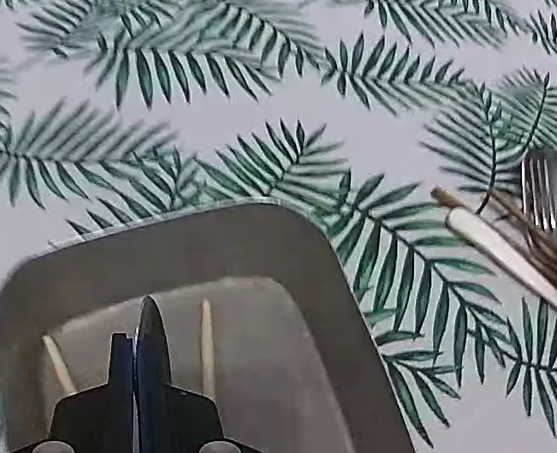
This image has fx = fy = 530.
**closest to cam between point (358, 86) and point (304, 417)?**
point (304, 417)

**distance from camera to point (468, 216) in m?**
0.267 meters

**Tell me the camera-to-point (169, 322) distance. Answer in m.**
0.219 meters

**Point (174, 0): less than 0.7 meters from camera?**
yep

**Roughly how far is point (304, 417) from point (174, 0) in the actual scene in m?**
0.299 meters

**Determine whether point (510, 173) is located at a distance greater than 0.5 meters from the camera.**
nope

